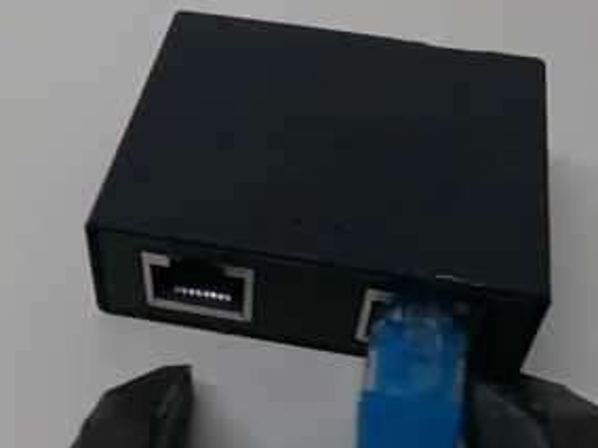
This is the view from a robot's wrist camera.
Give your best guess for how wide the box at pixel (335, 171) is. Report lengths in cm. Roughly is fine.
5 cm
